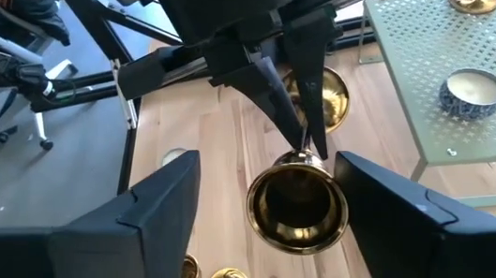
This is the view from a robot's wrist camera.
(1) Tell me whether the blue-patterned cup at 473,89 sits left of the fingers. Write 1 for yes and 0 for no.
Solution: 0
(2) how far do I still have to push forward to be even with the blue-patterned cup at 473,89
Reply in plain English.
Solution: 248 mm along the approach axis.
